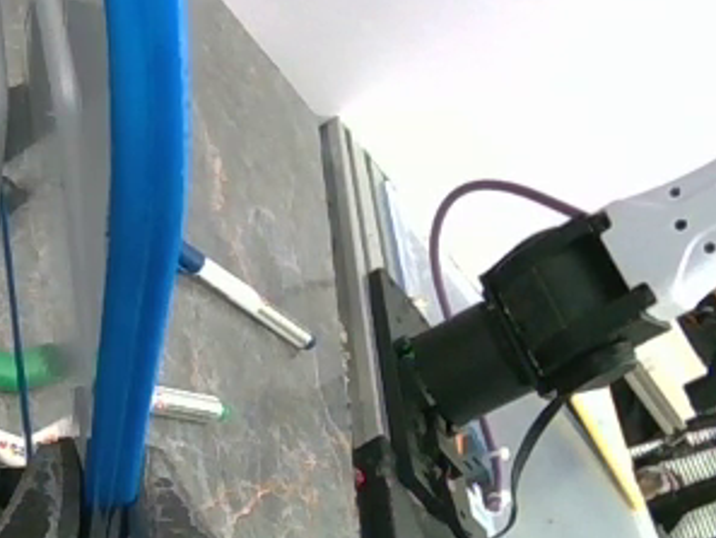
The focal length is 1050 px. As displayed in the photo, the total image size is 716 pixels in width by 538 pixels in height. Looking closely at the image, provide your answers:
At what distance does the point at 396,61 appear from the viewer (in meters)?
0.889

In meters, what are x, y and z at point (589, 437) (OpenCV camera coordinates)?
(0.216, 0.166, 1.076)

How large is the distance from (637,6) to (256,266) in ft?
1.536

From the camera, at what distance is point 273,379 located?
1.639 feet

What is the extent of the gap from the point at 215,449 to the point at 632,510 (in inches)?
30.85

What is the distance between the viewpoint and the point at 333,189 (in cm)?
78.5

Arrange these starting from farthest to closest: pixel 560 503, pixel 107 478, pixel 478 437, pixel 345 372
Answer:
1. pixel 560 503
2. pixel 478 437
3. pixel 345 372
4. pixel 107 478

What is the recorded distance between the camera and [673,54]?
918 mm

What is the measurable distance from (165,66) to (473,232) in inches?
36.45

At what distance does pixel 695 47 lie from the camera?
916 mm

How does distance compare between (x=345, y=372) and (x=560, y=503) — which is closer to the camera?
(x=345, y=372)

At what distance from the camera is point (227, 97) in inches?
26.26

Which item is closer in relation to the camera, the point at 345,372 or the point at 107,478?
the point at 107,478

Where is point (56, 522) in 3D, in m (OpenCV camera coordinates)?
(-0.031, 0.026, 0.104)

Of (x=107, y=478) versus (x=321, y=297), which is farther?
(x=321, y=297)

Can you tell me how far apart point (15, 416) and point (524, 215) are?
0.739m

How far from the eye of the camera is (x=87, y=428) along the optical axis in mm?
112

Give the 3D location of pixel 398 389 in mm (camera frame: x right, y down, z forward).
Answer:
(21, 70, 616)

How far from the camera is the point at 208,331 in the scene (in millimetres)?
465

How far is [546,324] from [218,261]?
0.651 feet

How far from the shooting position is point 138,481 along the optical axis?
11.4 cm

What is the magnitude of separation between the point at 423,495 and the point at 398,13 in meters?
0.432

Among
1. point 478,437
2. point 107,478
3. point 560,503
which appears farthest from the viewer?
point 560,503
